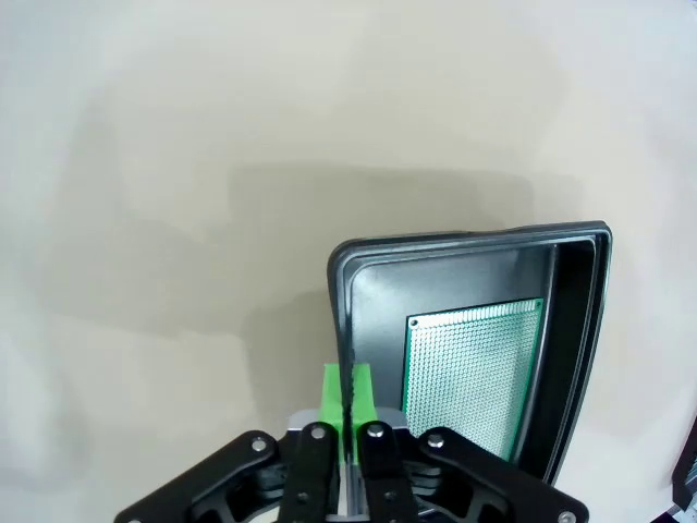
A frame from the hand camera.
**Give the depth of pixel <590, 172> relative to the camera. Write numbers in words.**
Twenty centimetres

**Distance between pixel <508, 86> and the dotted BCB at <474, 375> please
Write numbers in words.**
Fifteen centimetres

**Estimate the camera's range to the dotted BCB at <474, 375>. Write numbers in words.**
Seventeen centimetres

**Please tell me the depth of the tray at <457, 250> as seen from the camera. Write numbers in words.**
Thirteen centimetres

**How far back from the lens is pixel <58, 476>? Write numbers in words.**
Eighteen centimetres

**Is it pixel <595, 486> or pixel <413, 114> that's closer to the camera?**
Pixel <413, 114>

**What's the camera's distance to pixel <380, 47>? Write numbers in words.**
Sixteen centimetres

